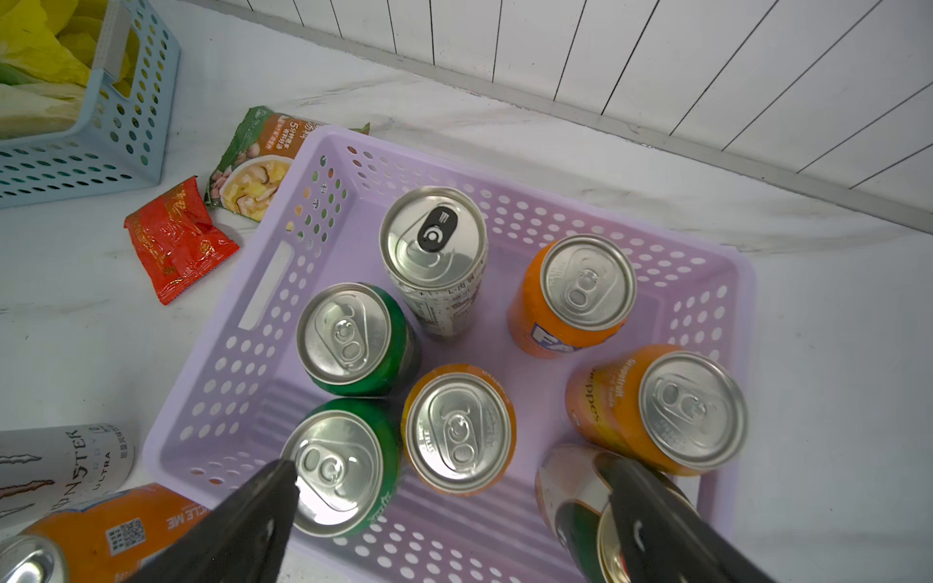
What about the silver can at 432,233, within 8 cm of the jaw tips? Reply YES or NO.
NO.
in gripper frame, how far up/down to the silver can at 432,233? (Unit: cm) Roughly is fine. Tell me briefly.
Go 4 cm up.
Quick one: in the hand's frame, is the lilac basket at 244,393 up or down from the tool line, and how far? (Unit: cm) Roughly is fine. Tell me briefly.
Move the gripper 10 cm down.
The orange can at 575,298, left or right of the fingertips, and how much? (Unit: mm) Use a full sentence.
To line the gripper up with the orange can at 575,298, it needs to move 67 mm to the right.
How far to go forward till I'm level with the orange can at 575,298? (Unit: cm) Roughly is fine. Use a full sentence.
Along the tool axis, the orange can at 575,298 sits beyond the tool tip by 10 cm.
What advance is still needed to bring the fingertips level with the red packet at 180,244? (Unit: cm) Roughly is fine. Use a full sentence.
The forward distance from the fingertips along the gripper's pointing direction to the red packet at 180,244 is 24 cm.
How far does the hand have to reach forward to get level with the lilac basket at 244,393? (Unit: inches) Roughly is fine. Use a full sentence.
For the fingertips to be even with the lilac basket at 244,393, the arm must advance 5 in.
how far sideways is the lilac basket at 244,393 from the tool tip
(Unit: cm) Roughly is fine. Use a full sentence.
The left/right displacement of the lilac basket at 244,393 relative to the tool tip is 17 cm to the left.
